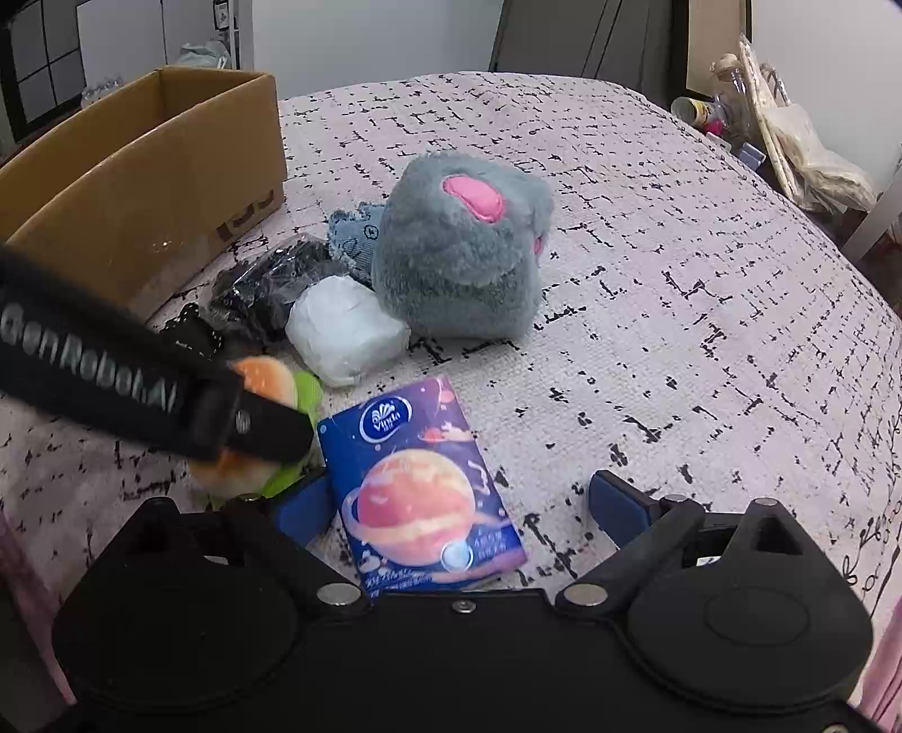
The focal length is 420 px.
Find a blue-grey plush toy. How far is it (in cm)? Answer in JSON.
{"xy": [465, 225], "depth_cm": 13.1}
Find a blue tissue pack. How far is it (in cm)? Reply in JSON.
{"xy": [427, 522], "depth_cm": 12.2}
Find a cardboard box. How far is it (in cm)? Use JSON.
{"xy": [145, 184], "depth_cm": 14.1}
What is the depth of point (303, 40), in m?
0.919
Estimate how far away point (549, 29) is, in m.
1.061
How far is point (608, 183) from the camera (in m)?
0.311
